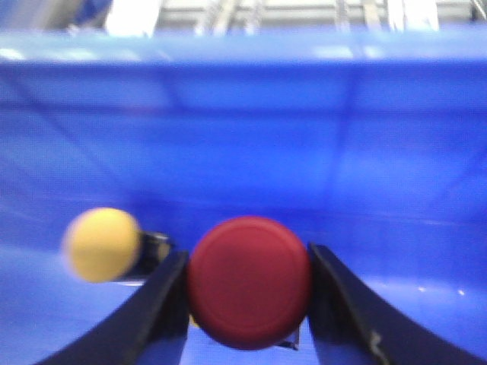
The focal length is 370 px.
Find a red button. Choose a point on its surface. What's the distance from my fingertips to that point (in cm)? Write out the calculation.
Where the fingertips would meet: pixel (250, 276), depth ~ 11.7 cm
Red button: pixel (249, 268), depth ~ 10.2 cm
Ahead = object depth - fingertip depth = 10.2 - 11.7 = -1.5 cm
Right of the fingertips ~ -0.1 cm
Down from the fingertips ~ -0.6 cm
Total distance = sqrt(ahead**2 + right**2 + down**2) = sqrt((-1.5)**2 + (-0.1)**2 + (-0.6)**2) = 1.6 cm
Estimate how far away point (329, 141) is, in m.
0.174
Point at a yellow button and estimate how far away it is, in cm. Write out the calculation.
Location: (100, 241)
Opposite edges: (63, 249), (139, 240)
Apparent span = sqrt((139 - 63)**2 + (249 - 240)**2) = 77 px
Real span ~ 3.9 cm
Depth = focal length * real span / apparent span = 370 * 3.9 / 77 = 18.7 cm
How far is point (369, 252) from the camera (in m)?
0.250
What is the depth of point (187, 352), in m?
0.240
